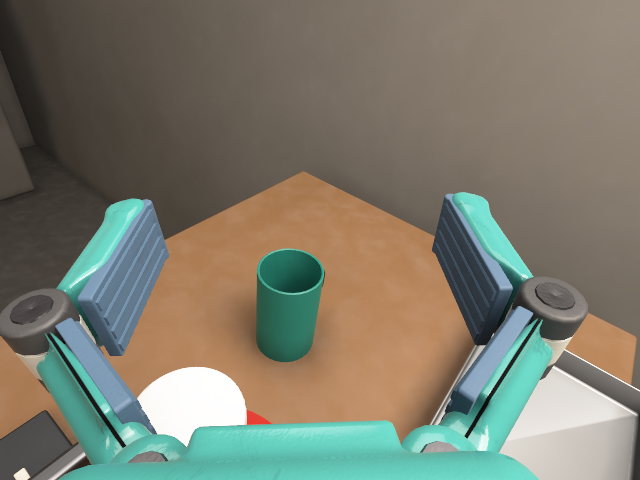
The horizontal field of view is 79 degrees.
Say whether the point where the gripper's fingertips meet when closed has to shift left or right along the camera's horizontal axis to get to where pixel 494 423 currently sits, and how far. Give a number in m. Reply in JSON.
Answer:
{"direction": "right", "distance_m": 0.041}

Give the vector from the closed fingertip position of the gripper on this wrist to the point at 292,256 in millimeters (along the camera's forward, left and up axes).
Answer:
(286, 23, -24)

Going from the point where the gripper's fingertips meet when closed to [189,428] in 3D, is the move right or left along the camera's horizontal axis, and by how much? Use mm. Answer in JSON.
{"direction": "left", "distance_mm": 32}

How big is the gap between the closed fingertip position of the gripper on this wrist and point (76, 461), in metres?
0.308

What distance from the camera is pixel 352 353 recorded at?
0.454 m

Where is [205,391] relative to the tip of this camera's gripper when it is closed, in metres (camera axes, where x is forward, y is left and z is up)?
(-0.010, 0.030, -0.055)

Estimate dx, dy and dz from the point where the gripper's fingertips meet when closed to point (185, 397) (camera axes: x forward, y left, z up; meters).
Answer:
(-0.013, 0.036, -0.056)

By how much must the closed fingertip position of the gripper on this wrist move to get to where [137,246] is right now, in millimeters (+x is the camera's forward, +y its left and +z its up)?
(-21, 48, -8)

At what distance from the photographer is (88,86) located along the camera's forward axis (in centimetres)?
153.0

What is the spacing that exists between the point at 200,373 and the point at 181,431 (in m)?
0.019

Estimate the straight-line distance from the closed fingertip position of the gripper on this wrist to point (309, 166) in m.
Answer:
0.860

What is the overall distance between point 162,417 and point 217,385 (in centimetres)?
1.8

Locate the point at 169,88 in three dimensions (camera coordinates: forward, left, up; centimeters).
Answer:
(120.1, 46.7, 47.0)

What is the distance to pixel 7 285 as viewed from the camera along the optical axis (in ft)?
4.746

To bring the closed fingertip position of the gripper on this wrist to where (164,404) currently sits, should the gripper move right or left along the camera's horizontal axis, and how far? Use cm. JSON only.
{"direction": "left", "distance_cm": 4.2}

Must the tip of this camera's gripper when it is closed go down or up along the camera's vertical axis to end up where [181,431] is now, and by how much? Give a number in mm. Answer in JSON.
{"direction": "down", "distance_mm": 63}

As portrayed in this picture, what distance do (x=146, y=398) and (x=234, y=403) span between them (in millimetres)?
27

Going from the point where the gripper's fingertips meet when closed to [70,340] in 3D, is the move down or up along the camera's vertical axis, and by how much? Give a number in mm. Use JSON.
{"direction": "down", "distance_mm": 27}

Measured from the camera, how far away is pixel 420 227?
85.1cm

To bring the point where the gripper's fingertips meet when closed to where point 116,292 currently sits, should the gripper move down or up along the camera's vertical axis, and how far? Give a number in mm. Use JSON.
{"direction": "down", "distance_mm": 20}
